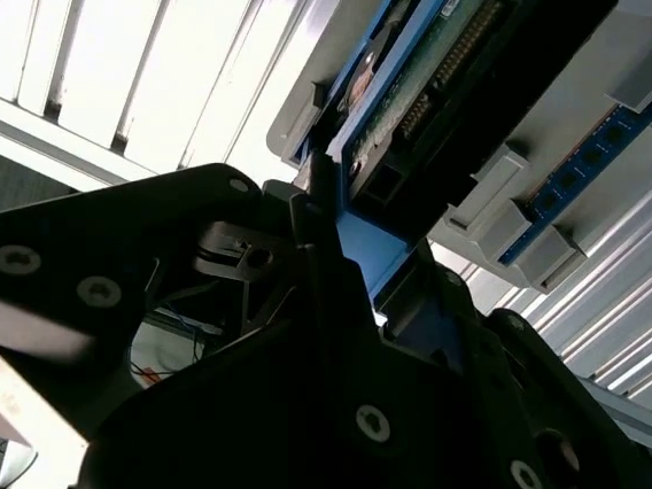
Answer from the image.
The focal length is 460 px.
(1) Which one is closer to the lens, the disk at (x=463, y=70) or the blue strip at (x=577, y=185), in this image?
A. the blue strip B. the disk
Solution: B. the disk
